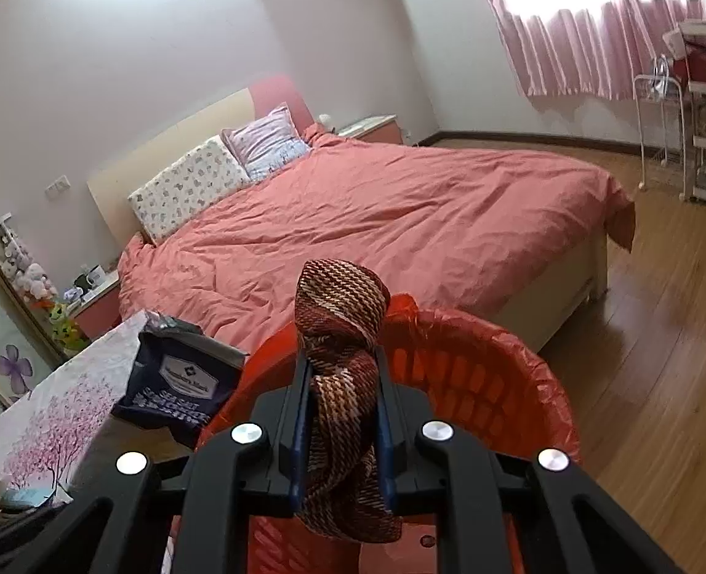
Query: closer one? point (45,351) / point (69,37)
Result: point (69,37)
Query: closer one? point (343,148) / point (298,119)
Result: point (343,148)
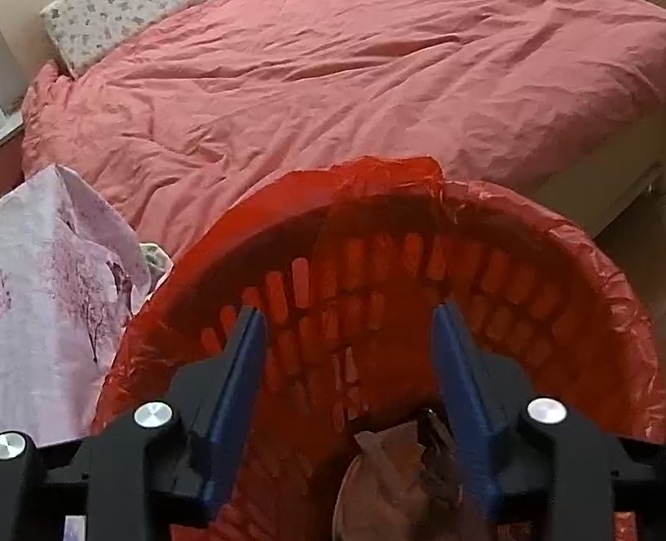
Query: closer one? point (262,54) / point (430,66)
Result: point (430,66)
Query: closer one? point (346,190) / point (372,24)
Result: point (346,190)
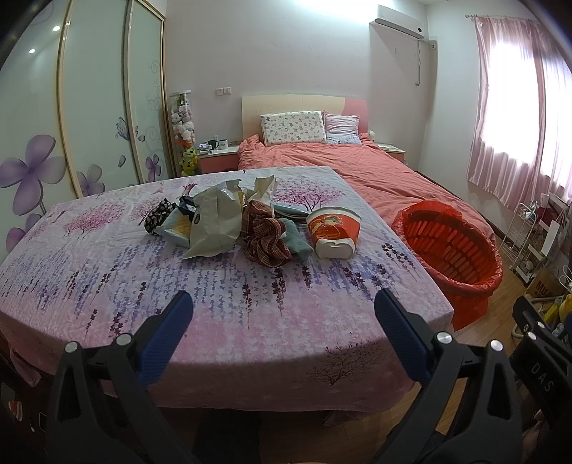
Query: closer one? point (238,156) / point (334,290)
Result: point (334,290)
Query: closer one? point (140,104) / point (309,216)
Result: point (309,216)
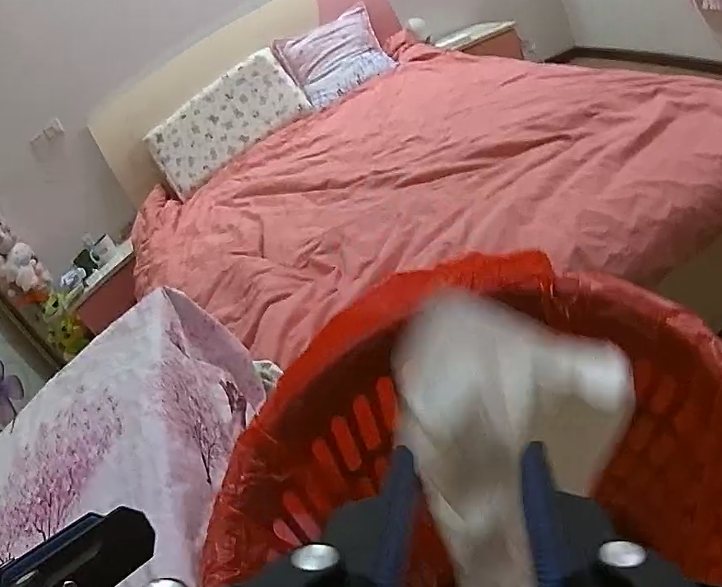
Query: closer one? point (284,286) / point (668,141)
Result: point (668,141)
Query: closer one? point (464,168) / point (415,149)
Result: point (464,168)
